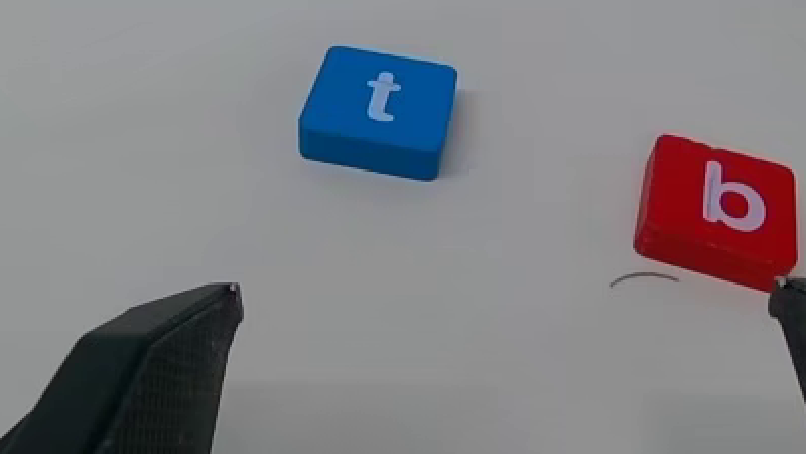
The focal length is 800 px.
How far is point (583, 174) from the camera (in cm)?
18.6
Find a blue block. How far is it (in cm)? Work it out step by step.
Location: (377, 114)
Edges: (307, 99), (448, 125)
Apparent span = sqrt((448 - 307)^2 + (125 - 99)^2) = 143 px
Physical span: about 3.1 cm
Depth = focal length * physical span / apparent span = 800 * 3.1 / 143 = 17.3 cm
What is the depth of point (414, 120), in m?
0.174
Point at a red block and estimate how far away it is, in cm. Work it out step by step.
Location: (716, 208)
Edges: (644, 192), (796, 234)
Apparent span = sqrt((796 - 644)^2 + (234 - 192)^2) = 158 px
Physical span: about 3.3 cm
Depth = focal length * physical span / apparent span = 800 * 3.3 / 158 = 16.7 cm
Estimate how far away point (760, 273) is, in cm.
16.3
